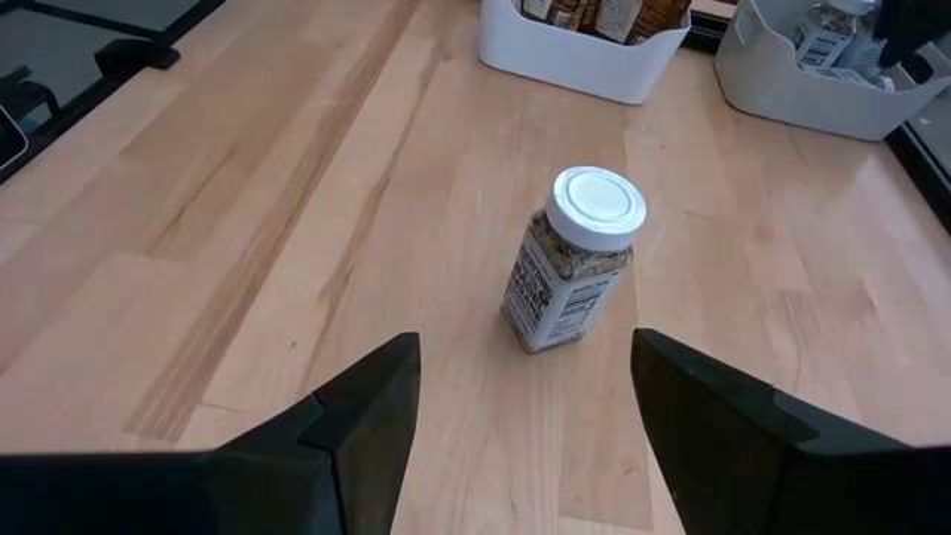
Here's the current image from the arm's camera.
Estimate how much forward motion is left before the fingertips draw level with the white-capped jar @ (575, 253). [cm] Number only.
11.7
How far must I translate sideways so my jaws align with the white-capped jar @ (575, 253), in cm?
right by 3.5
